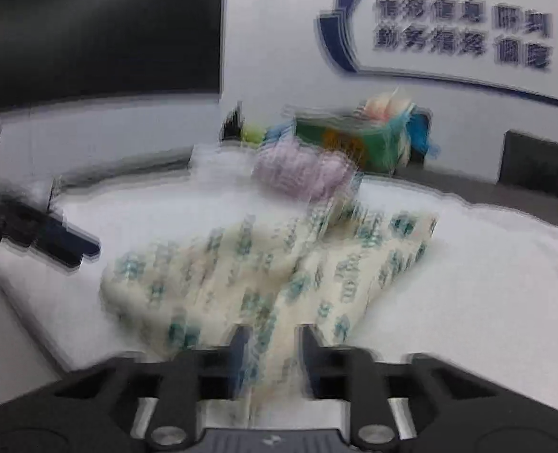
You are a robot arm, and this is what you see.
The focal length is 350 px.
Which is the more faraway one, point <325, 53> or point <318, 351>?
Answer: point <325, 53>
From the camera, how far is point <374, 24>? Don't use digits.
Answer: two hundred forty-three centimetres
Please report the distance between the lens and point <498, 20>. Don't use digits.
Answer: one hundred eighty-seven centimetres
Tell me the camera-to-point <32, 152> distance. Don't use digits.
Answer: one hundred sixty-seven centimetres
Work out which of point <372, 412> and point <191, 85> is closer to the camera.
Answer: point <372, 412>
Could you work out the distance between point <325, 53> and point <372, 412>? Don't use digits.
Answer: three hundred nine centimetres
